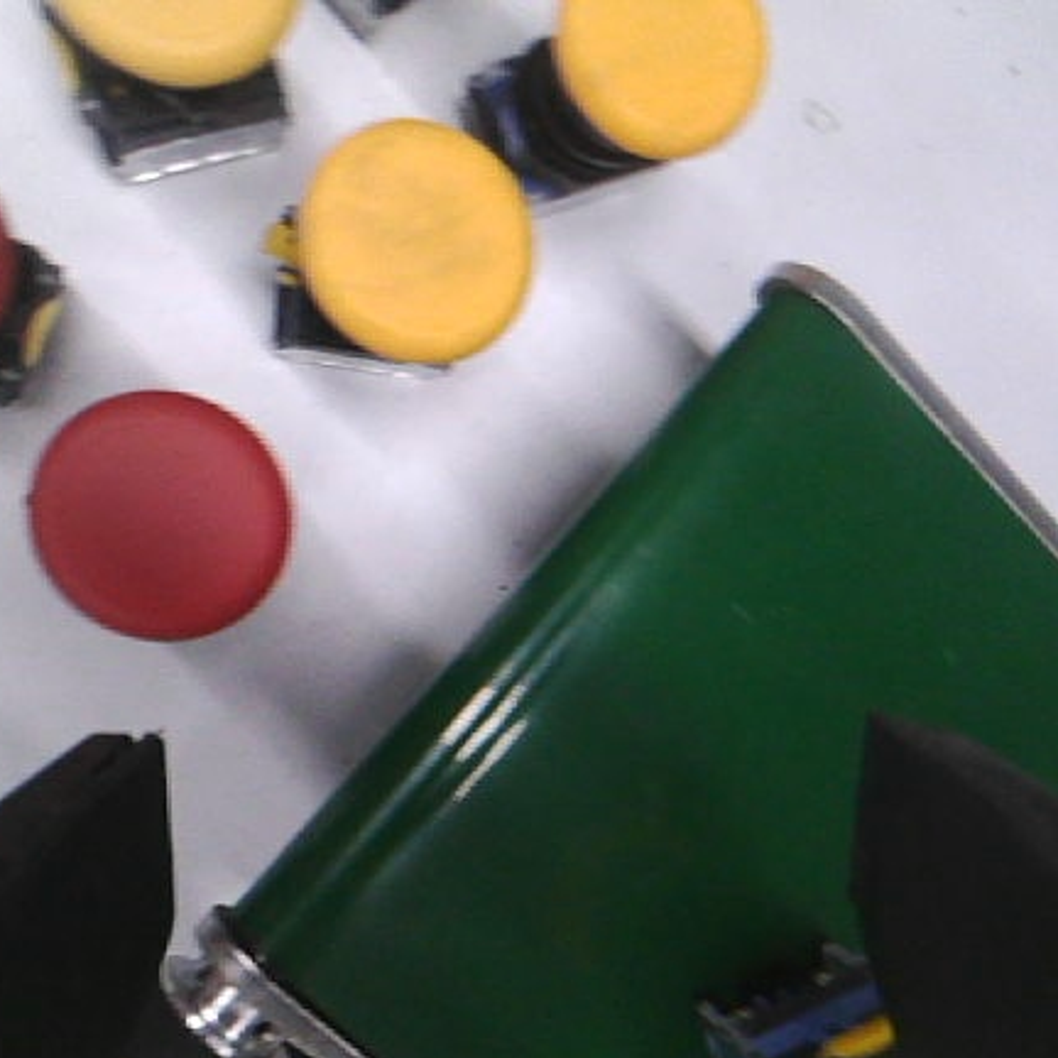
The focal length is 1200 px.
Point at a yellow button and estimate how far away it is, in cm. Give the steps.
Pixel: (662, 74)
Edges: (562, 79), (762, 79)
Apparent span = 762 - 562 = 200 px
Actual span ≈ 3.5 cm
Distance from the camera = focal length · actual span / apparent span = 1200 · 3.5 / 200 = 21.0 cm
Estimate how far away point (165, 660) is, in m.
0.255
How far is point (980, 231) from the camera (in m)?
0.304
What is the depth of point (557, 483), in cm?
27.7
